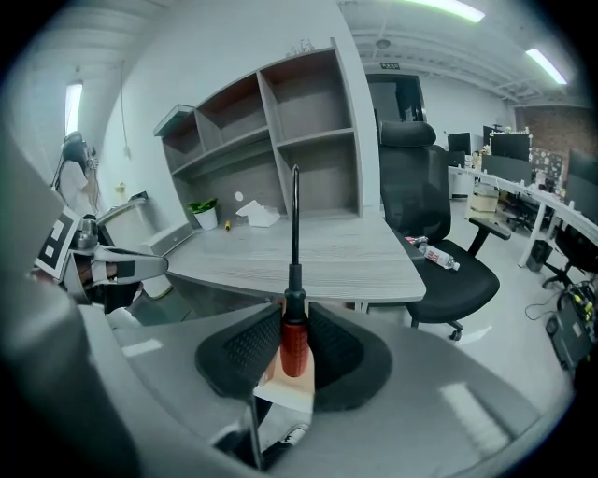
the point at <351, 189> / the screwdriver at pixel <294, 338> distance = 56.4 cm
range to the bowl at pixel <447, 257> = not in view
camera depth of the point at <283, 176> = 47.8 cm
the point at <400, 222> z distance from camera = 73.8 cm
